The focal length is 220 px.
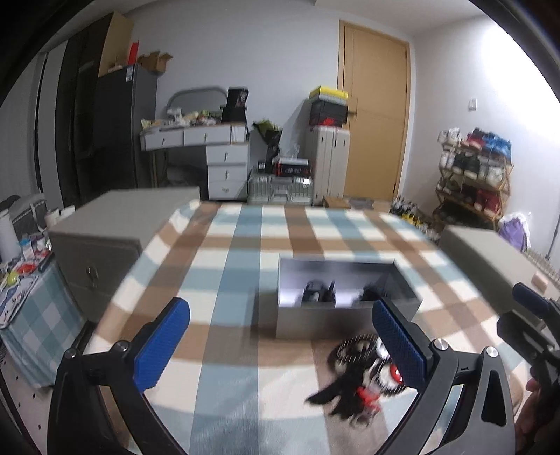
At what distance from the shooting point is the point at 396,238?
0.514m

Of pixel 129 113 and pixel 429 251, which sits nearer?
pixel 429 251

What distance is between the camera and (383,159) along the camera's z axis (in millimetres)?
2150

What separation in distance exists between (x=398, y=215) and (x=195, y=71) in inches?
94.93

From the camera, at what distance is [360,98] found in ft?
5.962

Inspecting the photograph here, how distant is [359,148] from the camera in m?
2.087

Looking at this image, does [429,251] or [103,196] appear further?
[103,196]

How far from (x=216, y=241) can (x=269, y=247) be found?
11.5 cm

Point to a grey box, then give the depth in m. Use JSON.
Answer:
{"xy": [344, 315], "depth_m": 0.220}

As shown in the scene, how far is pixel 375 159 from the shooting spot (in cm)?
215.2

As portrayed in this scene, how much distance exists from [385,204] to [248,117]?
5.772 ft

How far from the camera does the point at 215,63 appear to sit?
1528mm

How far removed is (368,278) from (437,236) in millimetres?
1538

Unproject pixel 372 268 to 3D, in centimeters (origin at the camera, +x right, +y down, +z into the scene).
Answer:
(14.0, 4.4, 30.6)

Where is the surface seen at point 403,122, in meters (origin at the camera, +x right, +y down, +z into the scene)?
(1.421, -1.353, 1.935)

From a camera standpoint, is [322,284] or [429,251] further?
[429,251]

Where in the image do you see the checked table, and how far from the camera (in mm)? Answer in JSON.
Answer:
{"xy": [227, 265], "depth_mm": 376}

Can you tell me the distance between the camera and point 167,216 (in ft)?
1.474

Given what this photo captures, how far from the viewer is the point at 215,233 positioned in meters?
0.482
